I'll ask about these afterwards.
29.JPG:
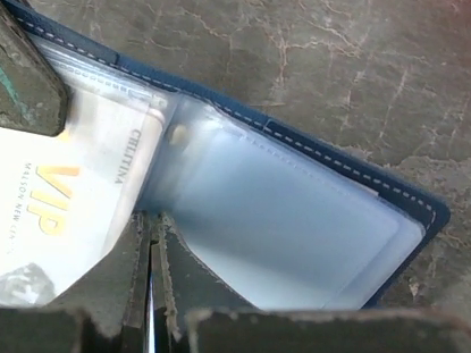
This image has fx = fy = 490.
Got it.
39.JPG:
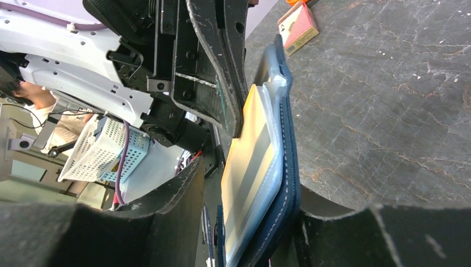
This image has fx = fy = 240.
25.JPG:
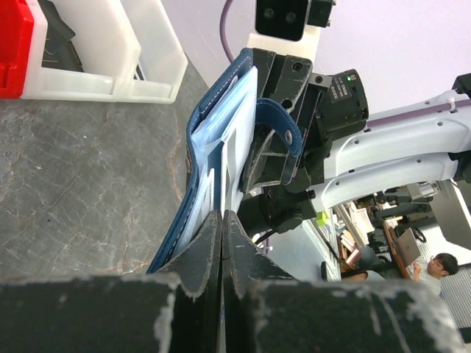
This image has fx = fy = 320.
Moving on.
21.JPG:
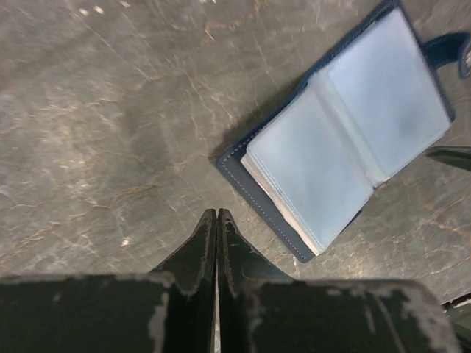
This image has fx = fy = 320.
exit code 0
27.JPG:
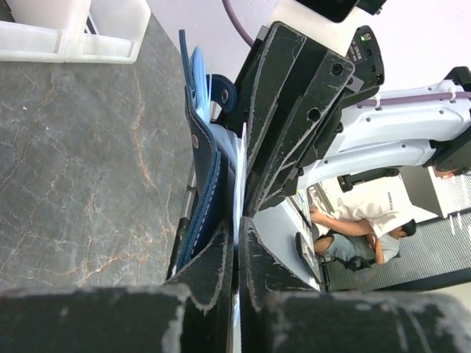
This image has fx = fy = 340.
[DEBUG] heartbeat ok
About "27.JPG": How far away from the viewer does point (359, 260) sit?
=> 3.433 m
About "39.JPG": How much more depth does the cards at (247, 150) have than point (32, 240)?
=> 0.090 m
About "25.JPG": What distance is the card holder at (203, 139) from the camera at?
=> 0.137 m
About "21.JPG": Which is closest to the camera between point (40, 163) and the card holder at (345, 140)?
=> point (40, 163)
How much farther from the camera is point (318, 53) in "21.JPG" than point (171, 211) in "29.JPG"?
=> 0.057 m
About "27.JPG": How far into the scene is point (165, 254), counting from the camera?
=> 0.397 m
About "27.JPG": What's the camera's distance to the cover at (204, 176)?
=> 0.143 m
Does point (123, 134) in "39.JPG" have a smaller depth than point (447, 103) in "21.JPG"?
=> nope
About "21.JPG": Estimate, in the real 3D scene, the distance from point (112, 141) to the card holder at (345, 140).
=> 0.146 m
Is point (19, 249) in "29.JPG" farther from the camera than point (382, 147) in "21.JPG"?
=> nope
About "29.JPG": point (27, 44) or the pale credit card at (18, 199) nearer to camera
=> point (27, 44)
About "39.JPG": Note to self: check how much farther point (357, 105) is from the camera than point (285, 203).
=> 0.216 m
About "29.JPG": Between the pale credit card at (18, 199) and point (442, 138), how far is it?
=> 0.141 m
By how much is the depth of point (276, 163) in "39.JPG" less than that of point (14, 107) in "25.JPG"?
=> 0.203 m
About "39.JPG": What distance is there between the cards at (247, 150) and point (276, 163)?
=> 0.038 m
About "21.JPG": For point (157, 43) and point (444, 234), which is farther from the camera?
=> point (444, 234)
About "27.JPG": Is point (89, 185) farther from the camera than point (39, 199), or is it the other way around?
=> point (89, 185)
